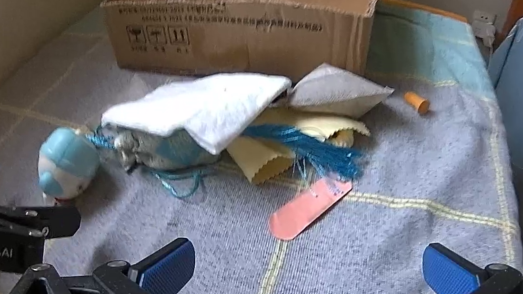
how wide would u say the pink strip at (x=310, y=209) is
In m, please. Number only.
0.02
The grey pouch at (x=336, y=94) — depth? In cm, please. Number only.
26
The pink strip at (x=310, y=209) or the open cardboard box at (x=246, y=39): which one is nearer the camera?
pink strip
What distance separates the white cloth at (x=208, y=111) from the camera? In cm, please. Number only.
21
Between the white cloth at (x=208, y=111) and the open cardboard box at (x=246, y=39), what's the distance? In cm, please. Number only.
10
